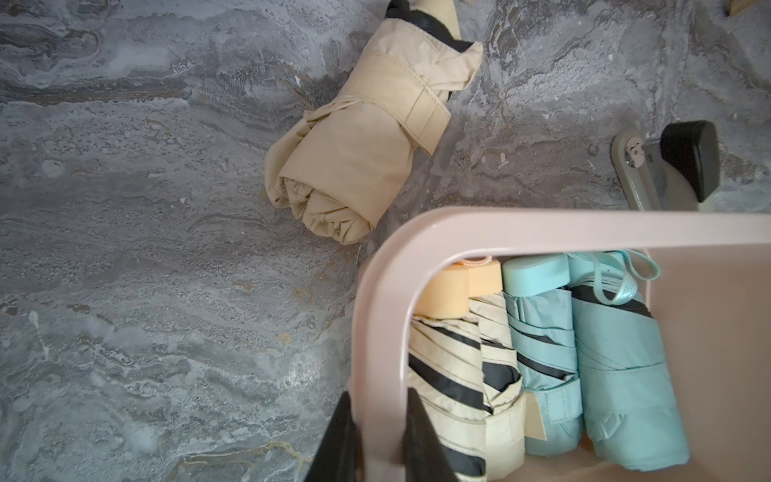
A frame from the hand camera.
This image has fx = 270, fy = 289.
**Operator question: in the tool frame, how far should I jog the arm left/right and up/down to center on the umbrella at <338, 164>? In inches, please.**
Left: 0.9 inches, then up: 2.3 inches

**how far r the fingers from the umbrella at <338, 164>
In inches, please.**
Approx. 4.3 inches

